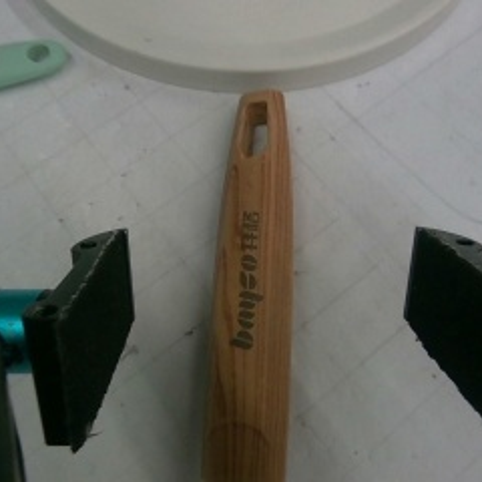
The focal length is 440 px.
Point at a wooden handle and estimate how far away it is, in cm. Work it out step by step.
Pixel: (252, 296)
Opposite edges: (215, 284), (291, 289)
Size in the image = sqrt((291 - 215)^2 + (289 - 284)^2) = 76 px
Physical size ≈ 2.1 cm
Distance = focal length * physical size / size in the image = 440 * 2.1 / 76 = 12.2 cm
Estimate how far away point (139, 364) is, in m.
0.131
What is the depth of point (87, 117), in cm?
15.7
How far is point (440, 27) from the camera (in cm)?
16.9
